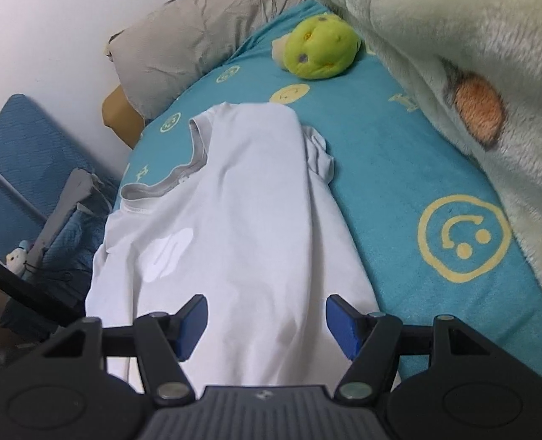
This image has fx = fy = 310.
When you look at this picture and think about how far things are from the camera, which would you say is nearer, the spot at column 208, row 202 or the spot at column 36, row 434? Reply in plain English. The spot at column 36, row 434 is closer to the camera.
What's the 3D distance the spot at column 318, row 17 to the spot at column 525, row 160 (meters)? Reply in plain English. Around 0.444 m, point to point.
The spot at column 525, row 160 and the spot at column 461, row 157: how much farther off is the second one (meters)? Reply in plain English. About 0.119 m further away.
